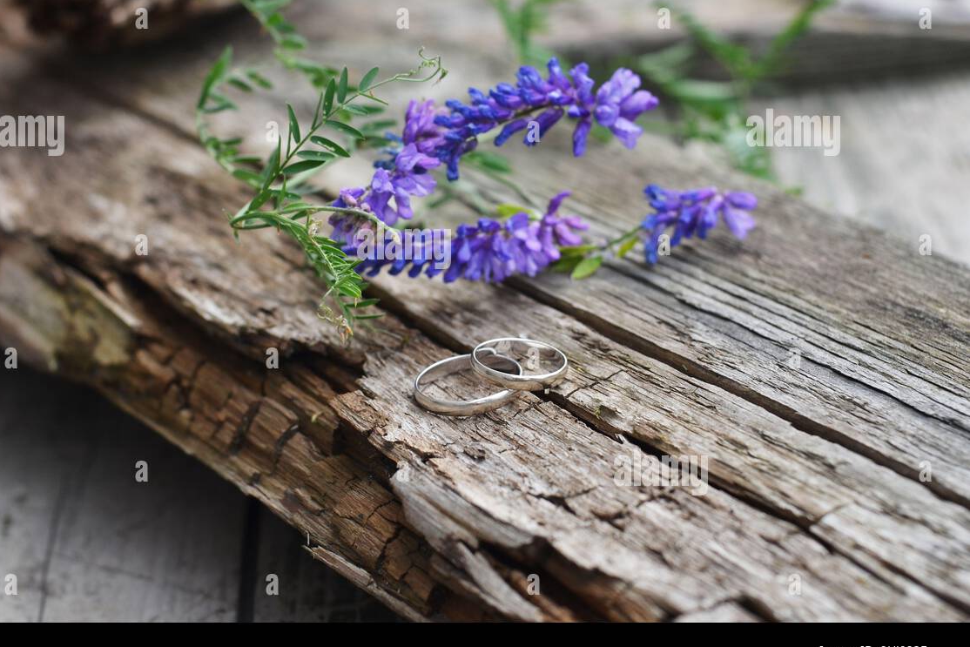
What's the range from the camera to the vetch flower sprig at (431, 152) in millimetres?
299 mm
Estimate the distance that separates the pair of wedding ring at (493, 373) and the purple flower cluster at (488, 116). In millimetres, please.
49 mm
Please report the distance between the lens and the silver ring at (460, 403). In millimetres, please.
282 mm
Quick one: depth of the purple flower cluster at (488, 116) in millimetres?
297 mm
